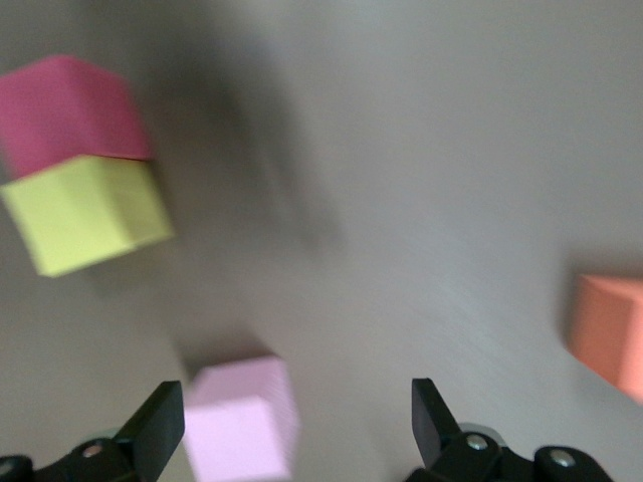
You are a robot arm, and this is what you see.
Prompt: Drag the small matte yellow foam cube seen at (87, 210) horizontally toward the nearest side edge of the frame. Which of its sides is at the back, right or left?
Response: Right

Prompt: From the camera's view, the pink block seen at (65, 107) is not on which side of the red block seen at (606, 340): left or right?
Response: Right

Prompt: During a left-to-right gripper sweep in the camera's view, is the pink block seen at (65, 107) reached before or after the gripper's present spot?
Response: Before

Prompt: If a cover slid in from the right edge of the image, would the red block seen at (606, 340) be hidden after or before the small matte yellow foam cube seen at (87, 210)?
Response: Before

